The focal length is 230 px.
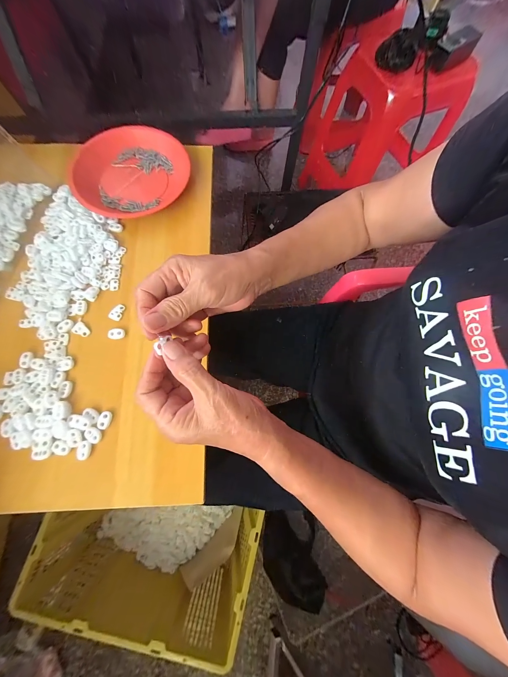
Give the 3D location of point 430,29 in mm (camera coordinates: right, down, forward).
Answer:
(463, -810, 594)

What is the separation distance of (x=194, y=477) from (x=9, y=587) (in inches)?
34.66

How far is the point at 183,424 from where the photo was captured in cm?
18.4

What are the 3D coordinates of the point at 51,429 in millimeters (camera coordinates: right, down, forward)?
(-256, 114, 286)

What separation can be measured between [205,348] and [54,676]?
105.1 centimetres

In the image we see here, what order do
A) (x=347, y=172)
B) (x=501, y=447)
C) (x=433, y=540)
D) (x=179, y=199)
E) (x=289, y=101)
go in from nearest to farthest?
(x=501, y=447) → (x=433, y=540) → (x=179, y=199) → (x=347, y=172) → (x=289, y=101)

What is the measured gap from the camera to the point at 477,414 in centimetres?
16.8

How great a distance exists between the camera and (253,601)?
669 mm

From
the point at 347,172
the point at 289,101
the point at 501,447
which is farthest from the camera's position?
the point at 289,101

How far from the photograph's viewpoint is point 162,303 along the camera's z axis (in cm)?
19.7

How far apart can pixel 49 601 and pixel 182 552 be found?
11.09 inches

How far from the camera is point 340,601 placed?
2.204ft

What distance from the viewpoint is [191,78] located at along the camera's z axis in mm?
1164

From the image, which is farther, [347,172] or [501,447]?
[347,172]

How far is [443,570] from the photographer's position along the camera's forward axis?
7.59 inches

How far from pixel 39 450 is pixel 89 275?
0.248 m

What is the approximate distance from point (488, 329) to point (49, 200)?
60.1 cm

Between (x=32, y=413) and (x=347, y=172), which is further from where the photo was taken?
(x=347, y=172)

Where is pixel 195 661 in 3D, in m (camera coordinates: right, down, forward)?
(-0.116, 0.642, 0.450)

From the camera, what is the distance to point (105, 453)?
28.8 cm

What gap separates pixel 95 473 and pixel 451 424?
37.9cm

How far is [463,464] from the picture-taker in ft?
0.547

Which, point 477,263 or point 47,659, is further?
point 47,659
